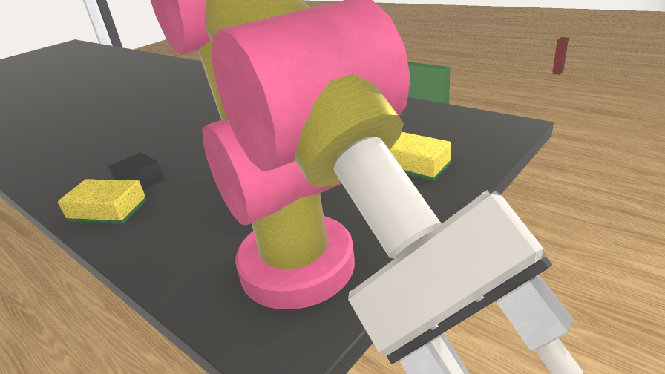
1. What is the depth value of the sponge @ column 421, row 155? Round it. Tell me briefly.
Depth: 66cm.
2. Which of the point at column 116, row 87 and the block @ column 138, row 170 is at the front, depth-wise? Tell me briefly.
Pretty sure it's the block @ column 138, row 170.
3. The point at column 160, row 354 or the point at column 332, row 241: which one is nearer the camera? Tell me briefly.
The point at column 332, row 241 sits closer.
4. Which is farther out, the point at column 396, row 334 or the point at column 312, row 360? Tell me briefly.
the point at column 312, row 360
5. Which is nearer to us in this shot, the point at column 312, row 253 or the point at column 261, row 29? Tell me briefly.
Should be the point at column 261, row 29.
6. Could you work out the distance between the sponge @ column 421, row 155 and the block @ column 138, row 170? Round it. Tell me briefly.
It comes to 45cm.
